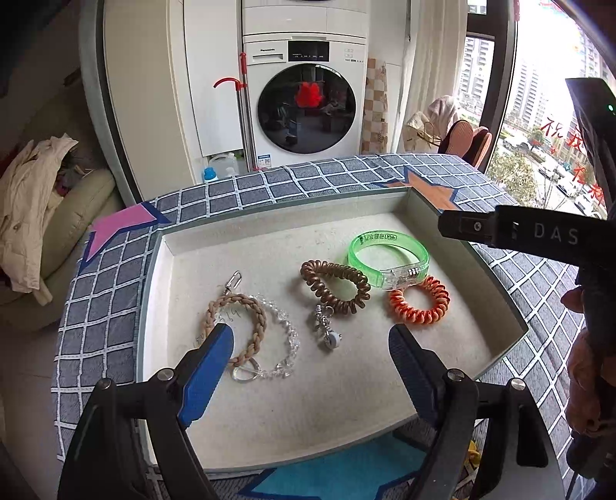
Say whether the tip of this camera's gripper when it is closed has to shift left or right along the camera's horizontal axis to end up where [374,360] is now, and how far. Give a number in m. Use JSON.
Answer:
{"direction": "right", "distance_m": 0.046}

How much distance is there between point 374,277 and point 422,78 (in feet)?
4.026

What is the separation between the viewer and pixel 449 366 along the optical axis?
0.492 ft

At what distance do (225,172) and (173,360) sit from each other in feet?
3.593

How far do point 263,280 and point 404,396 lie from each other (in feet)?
0.487

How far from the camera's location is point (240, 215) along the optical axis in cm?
22.5

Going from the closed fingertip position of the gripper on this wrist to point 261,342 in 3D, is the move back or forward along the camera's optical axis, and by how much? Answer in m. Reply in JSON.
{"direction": "forward", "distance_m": 0.035}

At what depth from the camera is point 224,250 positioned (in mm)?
231

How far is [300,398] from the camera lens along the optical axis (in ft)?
0.459

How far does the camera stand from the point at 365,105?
107.9 centimetres

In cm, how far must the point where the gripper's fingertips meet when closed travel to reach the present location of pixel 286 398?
5.9

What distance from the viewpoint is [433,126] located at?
79.8 centimetres

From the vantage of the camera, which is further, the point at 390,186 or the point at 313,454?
the point at 390,186

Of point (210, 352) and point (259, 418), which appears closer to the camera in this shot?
point (210, 352)

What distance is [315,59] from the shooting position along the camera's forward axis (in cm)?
79.9

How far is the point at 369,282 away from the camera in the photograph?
0.189m

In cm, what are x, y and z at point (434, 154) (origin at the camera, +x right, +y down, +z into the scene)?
(26.7, -23.5, 42.6)

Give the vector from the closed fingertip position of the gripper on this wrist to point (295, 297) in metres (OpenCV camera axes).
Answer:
(-0.012, -0.006, 0.064)

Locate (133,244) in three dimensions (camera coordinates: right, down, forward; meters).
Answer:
(-0.231, -0.025, 0.247)

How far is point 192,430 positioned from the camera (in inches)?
4.67

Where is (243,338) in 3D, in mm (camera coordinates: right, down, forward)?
(-50, 57, 168)

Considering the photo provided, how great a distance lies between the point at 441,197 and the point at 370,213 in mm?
142

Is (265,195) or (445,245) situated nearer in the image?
(445,245)

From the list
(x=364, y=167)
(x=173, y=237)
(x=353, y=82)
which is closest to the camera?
(x=173, y=237)

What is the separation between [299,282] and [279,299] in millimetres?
24

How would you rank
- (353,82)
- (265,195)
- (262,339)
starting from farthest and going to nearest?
1. (353,82)
2. (265,195)
3. (262,339)

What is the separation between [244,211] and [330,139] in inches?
43.74
